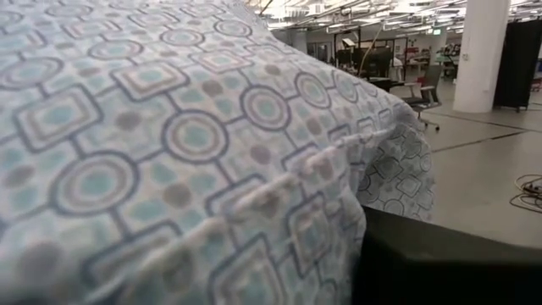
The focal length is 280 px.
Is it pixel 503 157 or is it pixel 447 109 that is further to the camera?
pixel 447 109

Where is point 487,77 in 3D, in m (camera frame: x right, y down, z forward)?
(3.783, -1.342, 4.764)

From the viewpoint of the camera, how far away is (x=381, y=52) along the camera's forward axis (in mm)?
5152

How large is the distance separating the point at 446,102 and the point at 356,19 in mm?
2457

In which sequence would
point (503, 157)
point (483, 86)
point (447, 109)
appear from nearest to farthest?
point (503, 157) < point (483, 86) < point (447, 109)

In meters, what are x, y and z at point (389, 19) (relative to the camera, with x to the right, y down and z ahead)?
(2.251, -2.593, 5.229)

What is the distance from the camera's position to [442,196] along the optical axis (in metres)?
2.79

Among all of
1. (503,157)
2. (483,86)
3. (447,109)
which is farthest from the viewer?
(447,109)

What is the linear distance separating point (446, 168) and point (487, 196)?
731mm

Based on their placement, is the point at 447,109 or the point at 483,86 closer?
the point at 483,86

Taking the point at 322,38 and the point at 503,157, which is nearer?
the point at 503,157

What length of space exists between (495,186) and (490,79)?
292.6cm

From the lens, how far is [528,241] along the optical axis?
2.06 meters

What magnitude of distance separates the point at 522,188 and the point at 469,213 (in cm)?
85.8

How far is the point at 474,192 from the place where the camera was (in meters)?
2.78

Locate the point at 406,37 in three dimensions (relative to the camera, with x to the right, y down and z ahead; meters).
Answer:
(2.590, -2.232, 5.224)

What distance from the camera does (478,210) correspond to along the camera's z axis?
2492 millimetres

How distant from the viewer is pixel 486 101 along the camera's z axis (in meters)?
4.86

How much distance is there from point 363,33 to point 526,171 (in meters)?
3.62

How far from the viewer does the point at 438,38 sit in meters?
5.12

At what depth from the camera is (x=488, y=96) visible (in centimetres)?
483.0

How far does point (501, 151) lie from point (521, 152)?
20.5cm

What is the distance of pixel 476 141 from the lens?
410.4cm
